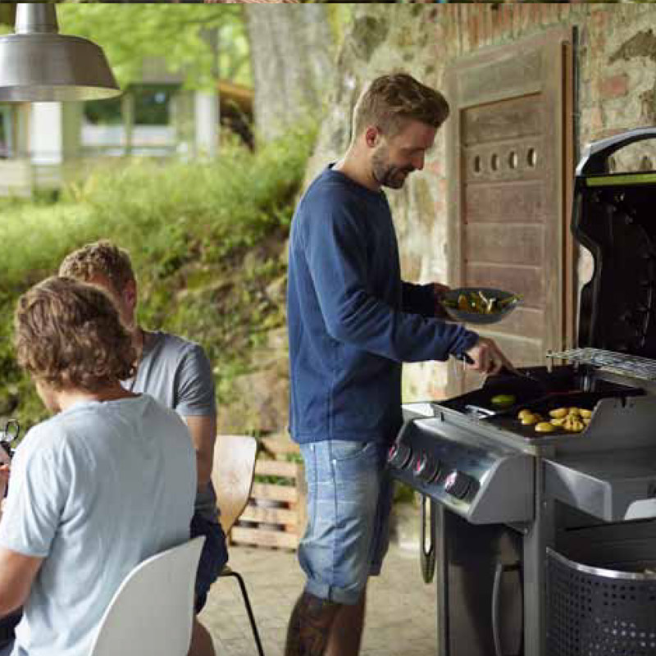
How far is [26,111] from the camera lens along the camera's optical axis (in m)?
19.1

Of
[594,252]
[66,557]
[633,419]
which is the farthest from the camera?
[594,252]

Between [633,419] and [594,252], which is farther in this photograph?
[594,252]

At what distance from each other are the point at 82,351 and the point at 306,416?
1.09 m

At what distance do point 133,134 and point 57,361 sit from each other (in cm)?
1860

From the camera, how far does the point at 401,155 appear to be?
317cm

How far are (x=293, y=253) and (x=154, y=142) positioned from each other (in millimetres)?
17465

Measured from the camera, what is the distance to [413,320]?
120 inches

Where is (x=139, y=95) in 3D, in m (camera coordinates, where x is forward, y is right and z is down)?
(20.47, -3.26, -4.02)

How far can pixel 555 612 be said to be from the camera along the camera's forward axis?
273 centimetres

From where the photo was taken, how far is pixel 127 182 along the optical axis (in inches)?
334

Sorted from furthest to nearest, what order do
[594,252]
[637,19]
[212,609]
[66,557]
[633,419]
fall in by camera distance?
1. [212,609]
2. [637,19]
3. [594,252]
4. [633,419]
5. [66,557]

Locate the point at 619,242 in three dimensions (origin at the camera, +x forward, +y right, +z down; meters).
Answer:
(3.22, 0.79, -0.23)

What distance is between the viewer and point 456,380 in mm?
5434

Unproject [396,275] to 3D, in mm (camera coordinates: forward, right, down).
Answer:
(3287, 190, -147)

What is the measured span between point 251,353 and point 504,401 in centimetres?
463

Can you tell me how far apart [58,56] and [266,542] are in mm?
3006

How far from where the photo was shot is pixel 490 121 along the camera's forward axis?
5035 mm

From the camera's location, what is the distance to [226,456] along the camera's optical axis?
388 cm

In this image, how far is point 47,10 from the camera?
11.1 feet

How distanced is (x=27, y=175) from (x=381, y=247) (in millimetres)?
8124

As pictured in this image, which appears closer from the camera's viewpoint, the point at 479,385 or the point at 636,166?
the point at 636,166

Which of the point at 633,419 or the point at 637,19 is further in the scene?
the point at 637,19
